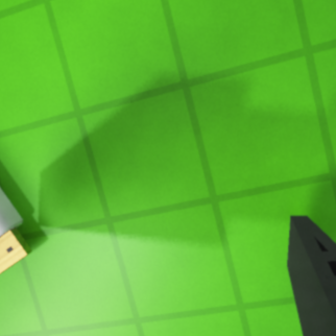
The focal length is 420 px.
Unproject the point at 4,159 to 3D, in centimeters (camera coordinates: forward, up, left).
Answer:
(12.8, 0.3, 4.9)

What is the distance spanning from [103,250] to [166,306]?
0.082ft

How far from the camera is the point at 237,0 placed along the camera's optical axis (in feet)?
0.336

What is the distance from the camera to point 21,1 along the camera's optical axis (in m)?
0.118

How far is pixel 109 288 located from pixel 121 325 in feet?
0.040

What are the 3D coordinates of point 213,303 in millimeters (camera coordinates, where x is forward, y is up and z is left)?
(119, -39, -13)

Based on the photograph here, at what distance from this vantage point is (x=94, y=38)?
114mm

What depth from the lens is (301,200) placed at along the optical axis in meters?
0.107

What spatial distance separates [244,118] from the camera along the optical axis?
10.7cm

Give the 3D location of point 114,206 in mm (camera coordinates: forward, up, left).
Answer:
(122, -11, 15)

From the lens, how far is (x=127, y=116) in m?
0.116

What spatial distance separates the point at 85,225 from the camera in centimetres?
12.5

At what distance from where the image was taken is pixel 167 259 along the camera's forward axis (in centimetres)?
12.0

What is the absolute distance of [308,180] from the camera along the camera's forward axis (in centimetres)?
10.6
